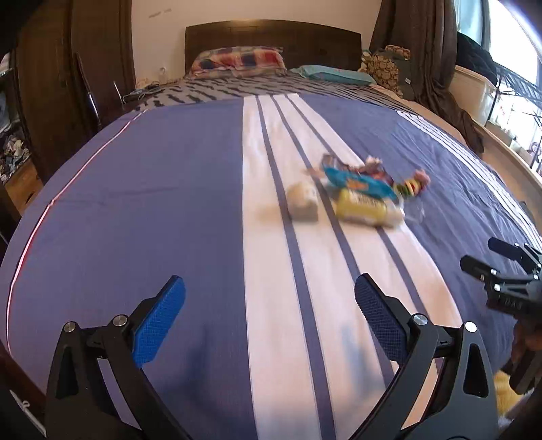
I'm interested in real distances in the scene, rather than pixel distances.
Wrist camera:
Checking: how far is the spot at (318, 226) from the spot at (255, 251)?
7.4 centimetres
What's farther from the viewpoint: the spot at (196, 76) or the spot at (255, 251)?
The spot at (196, 76)
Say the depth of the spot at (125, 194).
25.5 centimetres
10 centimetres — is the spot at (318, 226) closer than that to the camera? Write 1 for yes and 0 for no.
0
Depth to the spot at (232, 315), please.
14.9 centimetres
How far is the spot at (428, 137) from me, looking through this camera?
52.1 centimetres
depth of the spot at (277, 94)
71.0 centimetres
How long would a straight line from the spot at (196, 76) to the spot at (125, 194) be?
122.2 centimetres
